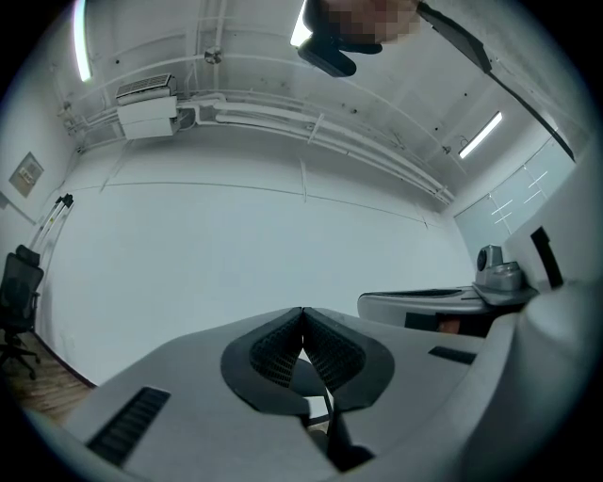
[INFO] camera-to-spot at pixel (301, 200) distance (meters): 1.45
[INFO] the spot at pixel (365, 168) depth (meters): 2.22
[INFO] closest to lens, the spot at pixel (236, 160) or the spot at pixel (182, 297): spot at pixel (182, 297)
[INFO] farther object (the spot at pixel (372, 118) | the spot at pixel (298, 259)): spot at pixel (372, 118)
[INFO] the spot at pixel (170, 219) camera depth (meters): 0.94
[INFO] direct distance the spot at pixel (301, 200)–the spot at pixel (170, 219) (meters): 1.24
